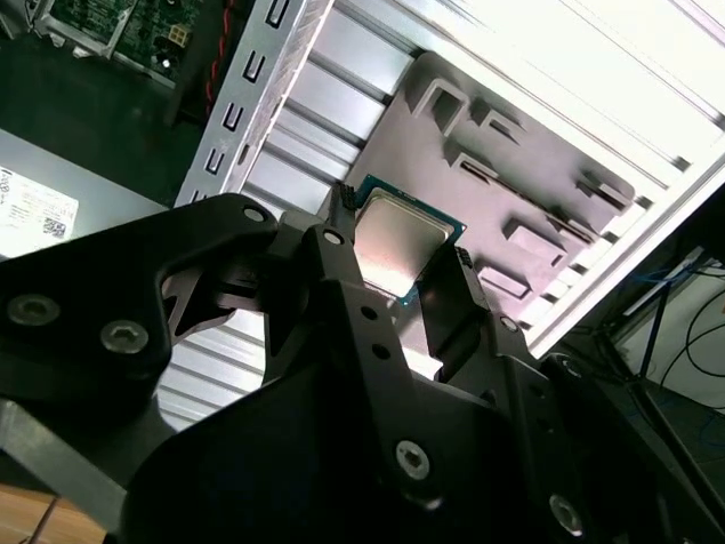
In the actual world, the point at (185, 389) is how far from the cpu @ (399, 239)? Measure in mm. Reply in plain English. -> As the crow flies, the point at (185, 389) to the cpu @ (399, 239) is 457 mm.
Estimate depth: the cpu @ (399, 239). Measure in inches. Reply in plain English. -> The estimated depth of the cpu @ (399, 239) from the camera is 5.8 in.
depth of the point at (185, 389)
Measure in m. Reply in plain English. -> The point at (185, 389) appears at a camera distance of 0.522 m.
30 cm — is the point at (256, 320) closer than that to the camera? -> Nope
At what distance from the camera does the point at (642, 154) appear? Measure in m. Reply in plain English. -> The z-distance from the camera to the point at (642, 154) is 0.365 m.
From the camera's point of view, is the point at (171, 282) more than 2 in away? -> Yep
